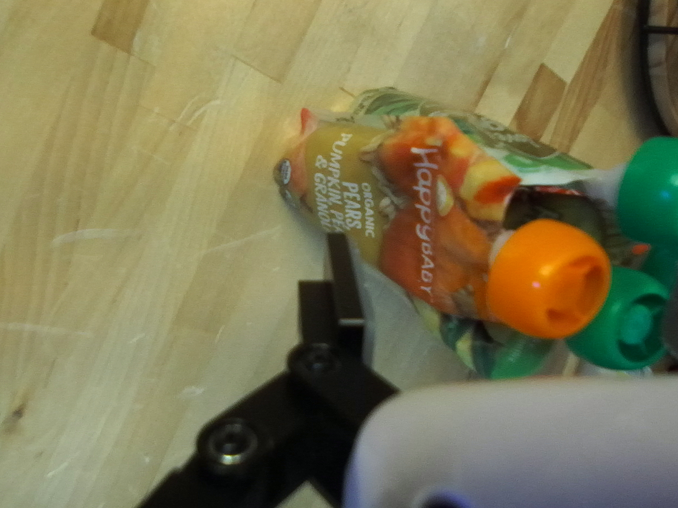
For this image, determine the depth of point (x=393, y=290). Roughly is fine. Don't use digits.
Answer:
Three hundred forty-four millimetres.
For this image, determine the depth of the orange cap near (x=550, y=277). Roughly is fine. Don't use digits.
Answer:
One hundred fifty-five millimetres.
For this image, determine the depth of point (x=22, y=223). Roughly is fine. Don't use digits.
Answer:
Two hundred thirty-one millimetres.
